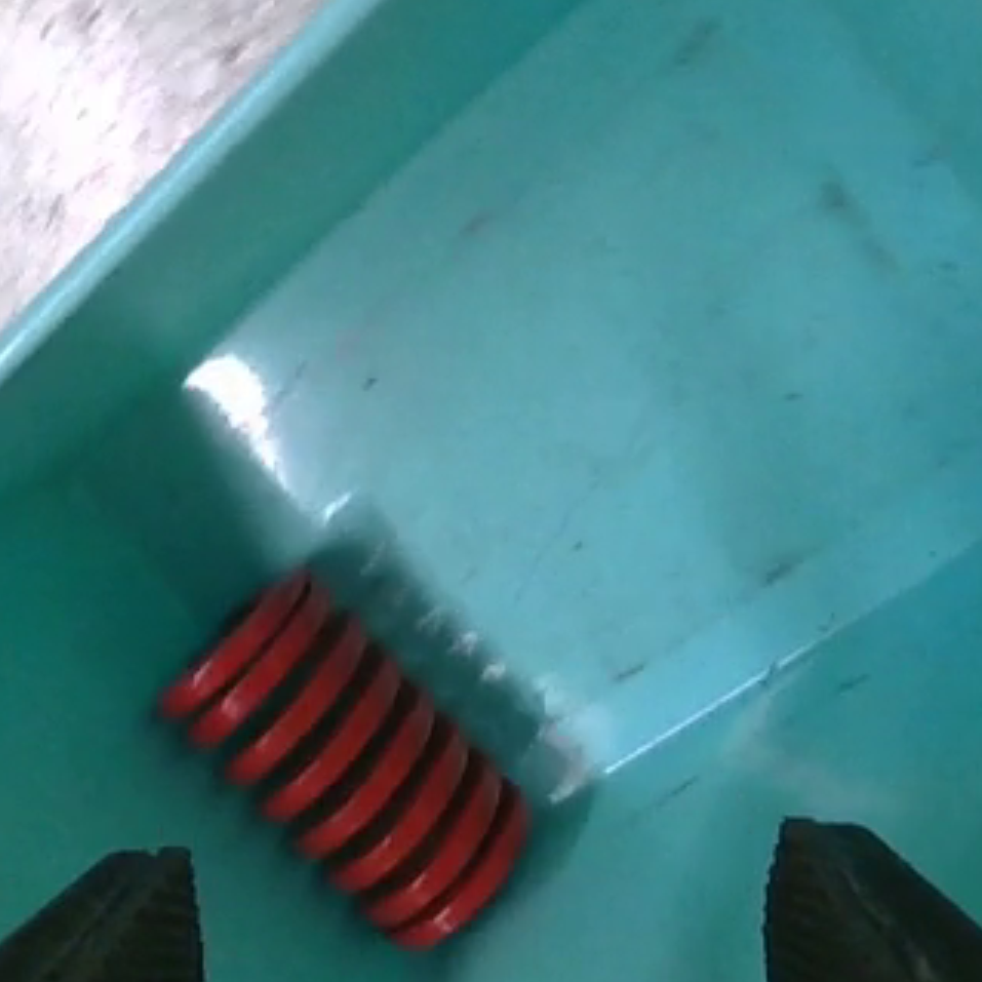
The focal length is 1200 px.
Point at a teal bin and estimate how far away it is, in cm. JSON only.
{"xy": [743, 290], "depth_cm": 15.8}
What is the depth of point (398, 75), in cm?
11.3
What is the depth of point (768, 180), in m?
0.153
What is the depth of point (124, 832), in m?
0.153
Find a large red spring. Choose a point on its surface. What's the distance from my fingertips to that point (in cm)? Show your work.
Where the fingertips would meet: pixel (460, 896), depth ≈ 9.6 cm
Large red spring: pixel (312, 712), depth ≈ 15.9 cm
Ahead = object depth − fingertip depth = 15.9 − 9.6 = 6.3 cm
Right of the fingertips ≈ -1.9 cm
Down from the fingertips ≈ -0.3 cm
Straight-line distance = √(ahead² + right² + down²) = √(6.3² + (-1.9)² + (-0.3)²) = 6.6 cm
